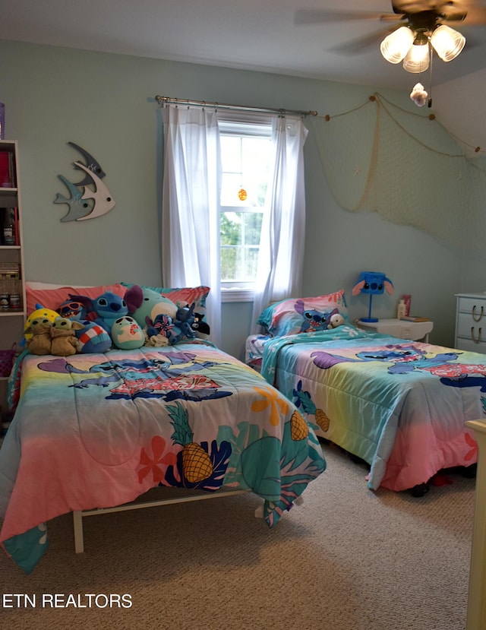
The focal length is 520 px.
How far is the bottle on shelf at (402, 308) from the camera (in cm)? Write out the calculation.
Edge pixels: (401, 299), (401, 319)
Real size ≈ 17.8 cm
Size in pixels = 319 − 299 = 20 px
Depth = focal length × real size / size in pixels = 520 × 17.8 / 20 = 462.8 cm
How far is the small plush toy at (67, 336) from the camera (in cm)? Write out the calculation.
Edge pixels: (65, 318), (65, 356)
Real size ≈ 21.0 cm
Size in pixels = 356 − 318 = 38 px
Depth = focal length × real size / size in pixels = 520 × 21.0 / 38 = 287.4 cm
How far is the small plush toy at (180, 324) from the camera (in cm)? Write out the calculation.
Edge pixels: (194, 303), (170, 344)
Real size ≈ 30.0 cm
Size in pixels = √((194 − 170)² + (344 − 303)²) = 48 px
Depth = focal length × real size / size in pixels = 520 × 30.0 / 48 = 325.0 cm
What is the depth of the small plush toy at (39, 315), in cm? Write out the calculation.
Edge pixels: (25, 340), (55, 311)
Real size ≈ 23.8 cm
Size in pixels = √((55 − 25)² + (340 − 311)²) = 42 px
Depth = focal length × real size / size in pixels = 520 × 23.8 / 42 = 294.7 cm
